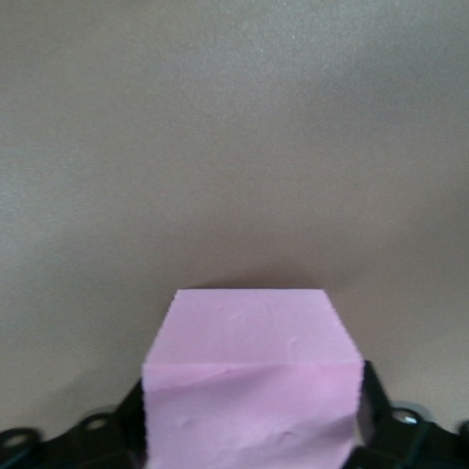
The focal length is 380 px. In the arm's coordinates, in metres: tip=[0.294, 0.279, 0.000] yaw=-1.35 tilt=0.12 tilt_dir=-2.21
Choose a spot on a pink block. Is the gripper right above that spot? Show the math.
Pink block: at (252, 371)
Going straight down, the gripper lands at: (261, 362)
Gap right in the image ≈ -0.003 m
Gap up in the image ≈ 0.034 m, ignoring height (the point only appears below the landing spot because of the viewpoint)
Image right, in the arm's axes = (cos(yaw), sin(yaw)) = (cos(-1.35), sin(-1.35)) = (0.219, -0.976)
Image up, in the arm's axes = (-sin(yaw), cos(yaw)) = (0.976, 0.219)
Move = gap right × image right + gap up × image up = -0.003 × (0.219, -0.976) + 0.034 × (0.976, 0.219) = (0.033, 0.010) m
New position = tip + move = (0.294, 0.279) + (0.033, 0.010) = (0.327, 0.289) m
Length of the move = √(0.033² + 0.010²) = 0.034 m
Lined up (within 0.02 m)? 0.034 ≥ 0.02, so no
